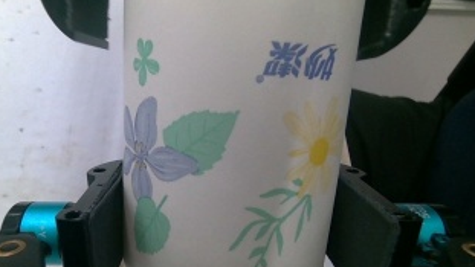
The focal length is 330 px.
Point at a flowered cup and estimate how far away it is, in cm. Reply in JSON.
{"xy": [240, 61], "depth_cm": 6.1}
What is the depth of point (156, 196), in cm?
7.6
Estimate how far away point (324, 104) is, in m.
0.069
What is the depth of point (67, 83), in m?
0.230
